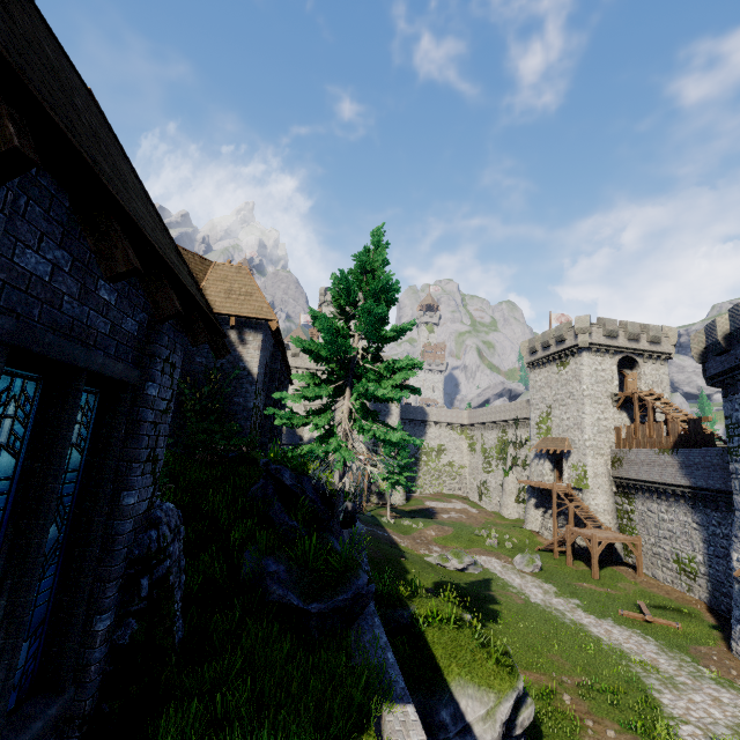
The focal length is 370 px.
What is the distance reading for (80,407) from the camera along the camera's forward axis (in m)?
4.23

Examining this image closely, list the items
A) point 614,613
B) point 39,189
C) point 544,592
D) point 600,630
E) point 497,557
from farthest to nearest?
point 497,557, point 544,592, point 614,613, point 600,630, point 39,189

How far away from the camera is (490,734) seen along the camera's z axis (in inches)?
339

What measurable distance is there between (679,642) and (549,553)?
15.7 meters

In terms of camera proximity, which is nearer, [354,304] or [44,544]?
[44,544]

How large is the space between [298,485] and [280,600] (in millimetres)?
2979

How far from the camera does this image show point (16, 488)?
11.2ft

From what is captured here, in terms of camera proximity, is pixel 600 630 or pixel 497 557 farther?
pixel 497 557

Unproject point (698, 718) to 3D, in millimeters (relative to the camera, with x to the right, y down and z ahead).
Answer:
(12176, 12904, 13695)

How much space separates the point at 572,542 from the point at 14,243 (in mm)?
37742

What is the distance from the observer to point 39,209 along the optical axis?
319 centimetres

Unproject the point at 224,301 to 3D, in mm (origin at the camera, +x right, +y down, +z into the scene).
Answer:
(-6367, -3019, 16234)

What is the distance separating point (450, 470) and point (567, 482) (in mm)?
31611

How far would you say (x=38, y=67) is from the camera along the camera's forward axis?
318 centimetres

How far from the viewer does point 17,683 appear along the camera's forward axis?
12.2 feet

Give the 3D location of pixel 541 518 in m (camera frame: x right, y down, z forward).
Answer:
(19.36, 16.75, 41.72)

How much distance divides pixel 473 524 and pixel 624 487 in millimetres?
18849

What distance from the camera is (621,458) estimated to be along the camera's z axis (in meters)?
34.0

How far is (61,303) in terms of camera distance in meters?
3.58

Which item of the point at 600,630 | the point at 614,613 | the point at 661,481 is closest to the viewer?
the point at 600,630

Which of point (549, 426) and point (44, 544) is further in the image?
point (549, 426)

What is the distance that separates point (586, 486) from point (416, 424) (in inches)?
1415

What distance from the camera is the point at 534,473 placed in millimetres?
43625
